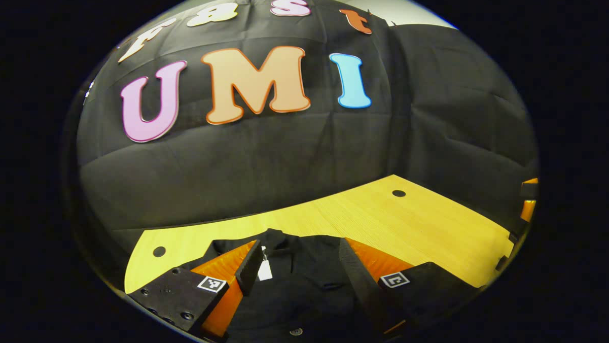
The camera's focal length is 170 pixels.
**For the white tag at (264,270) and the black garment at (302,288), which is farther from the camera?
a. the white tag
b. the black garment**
a.

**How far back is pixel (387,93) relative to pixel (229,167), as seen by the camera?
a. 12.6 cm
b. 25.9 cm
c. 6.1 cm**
a.

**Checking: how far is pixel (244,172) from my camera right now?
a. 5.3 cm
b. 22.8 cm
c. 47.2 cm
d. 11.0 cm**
c.

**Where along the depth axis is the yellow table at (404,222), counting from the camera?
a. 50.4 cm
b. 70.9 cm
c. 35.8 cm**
c.

